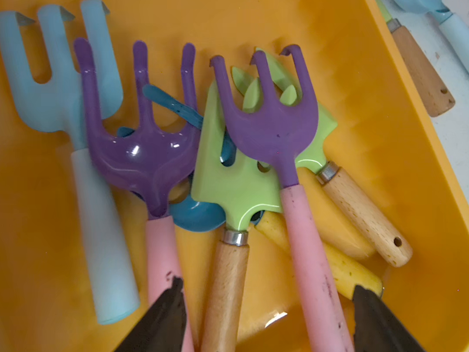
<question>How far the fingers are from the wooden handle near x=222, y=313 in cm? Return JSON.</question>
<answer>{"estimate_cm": 11.2}</answer>
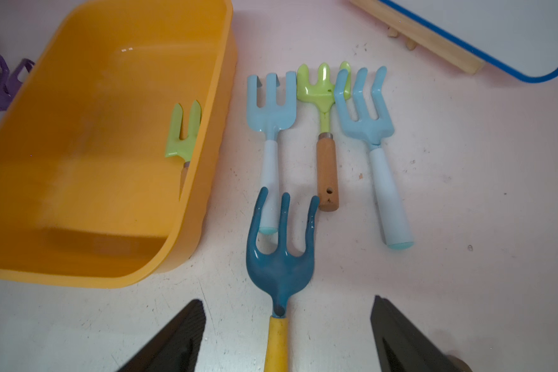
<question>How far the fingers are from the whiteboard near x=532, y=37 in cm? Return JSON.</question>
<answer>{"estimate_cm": 31.7}</answer>
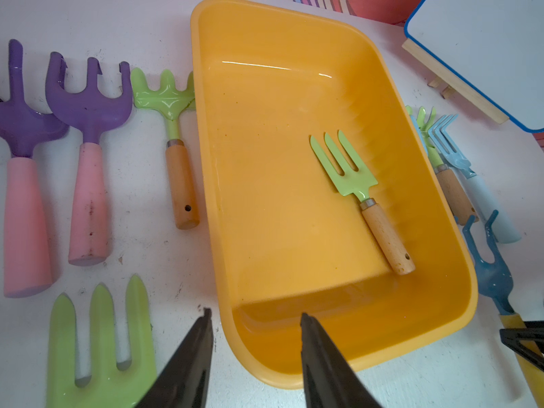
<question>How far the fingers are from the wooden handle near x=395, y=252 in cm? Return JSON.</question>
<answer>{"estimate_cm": 23.2}</answer>
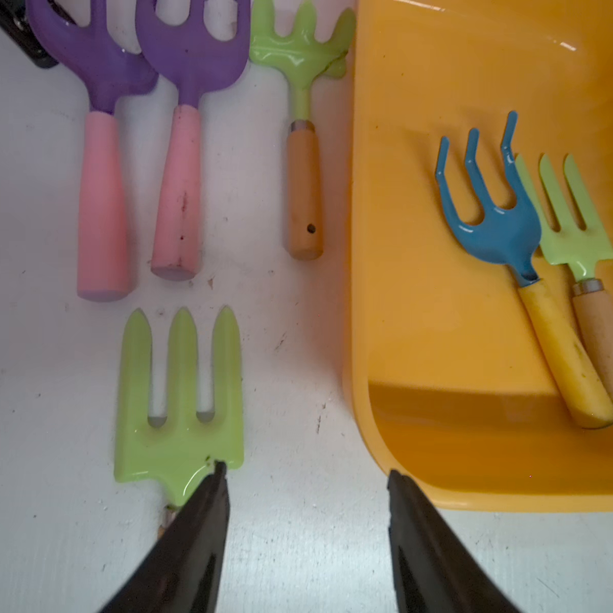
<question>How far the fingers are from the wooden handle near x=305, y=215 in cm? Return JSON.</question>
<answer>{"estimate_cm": 15.7}</answer>
